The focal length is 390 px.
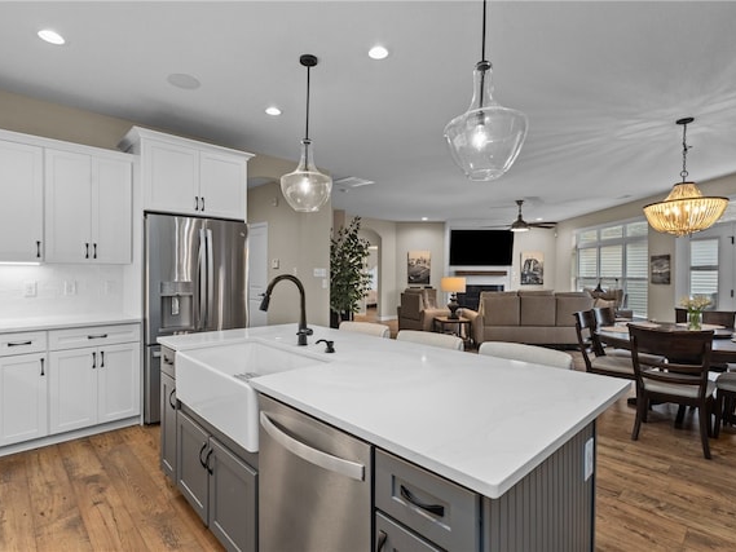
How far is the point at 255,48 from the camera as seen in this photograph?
95.4 inches

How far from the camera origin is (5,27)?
2.18m

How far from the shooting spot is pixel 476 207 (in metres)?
8.49

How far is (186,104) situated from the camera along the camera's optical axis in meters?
3.21

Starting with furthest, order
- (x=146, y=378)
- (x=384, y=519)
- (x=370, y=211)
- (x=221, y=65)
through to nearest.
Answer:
(x=370, y=211) → (x=146, y=378) → (x=221, y=65) → (x=384, y=519)

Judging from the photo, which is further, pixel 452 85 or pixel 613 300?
pixel 613 300

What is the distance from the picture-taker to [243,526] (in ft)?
4.97

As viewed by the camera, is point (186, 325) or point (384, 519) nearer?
point (384, 519)

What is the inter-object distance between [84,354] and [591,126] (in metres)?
4.77

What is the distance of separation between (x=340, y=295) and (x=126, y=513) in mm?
4324

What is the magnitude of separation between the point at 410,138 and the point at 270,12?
224 cm

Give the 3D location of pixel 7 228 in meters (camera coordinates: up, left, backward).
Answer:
(0.34, 2.57, -2.74)

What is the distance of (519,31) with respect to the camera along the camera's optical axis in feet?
7.43

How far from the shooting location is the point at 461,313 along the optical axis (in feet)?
24.8

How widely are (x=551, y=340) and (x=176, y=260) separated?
5.76 meters

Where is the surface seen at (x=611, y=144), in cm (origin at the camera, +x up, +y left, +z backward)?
(140, -257, -423)

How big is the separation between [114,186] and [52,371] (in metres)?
1.50

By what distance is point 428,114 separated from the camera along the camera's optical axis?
347 centimetres

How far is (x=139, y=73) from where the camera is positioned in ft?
8.80

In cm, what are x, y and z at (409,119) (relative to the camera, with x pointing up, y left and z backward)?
(142, -37, -358)

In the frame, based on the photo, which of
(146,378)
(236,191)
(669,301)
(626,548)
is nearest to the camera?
(626,548)

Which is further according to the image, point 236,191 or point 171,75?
point 236,191

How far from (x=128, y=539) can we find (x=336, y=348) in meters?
1.34
